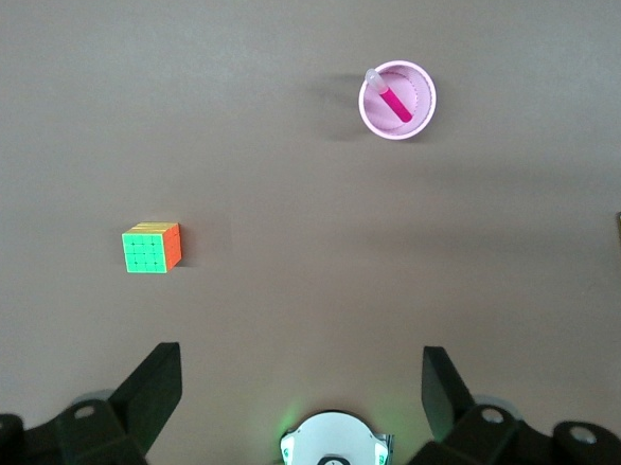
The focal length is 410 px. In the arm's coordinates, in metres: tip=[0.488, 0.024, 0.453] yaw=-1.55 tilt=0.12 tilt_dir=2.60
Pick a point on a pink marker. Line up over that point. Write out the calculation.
Pink marker: pixel (374, 81)
Where the gripper would land: (340, 198)
Gap right in the picture ≈ 0.044 m
Gap up in the picture ≈ 0.151 m
Picture right, in the arm's axes = (cos(yaw), sin(yaw)) = (cos(-1.55), sin(-1.55)) = (0.021, -1.000)
Picture up, in the arm's axes = (-sin(yaw), cos(yaw)) = (1.000, 0.021)
Move = gap right * picture right + gap up * picture up = 0.044 * (0.021, -1.000) + 0.151 * (1.000, 0.021) = (0.152, -0.041) m
New position = tip + move = (0.488, 0.024) + (0.152, -0.041) = (0.640, -0.017) m
Distance to move = sqrt(0.152^2 + (-0.041)^2) = 0.157 m
Already lined up (within 0.02 m)? 0.157 >= 0.02, so no
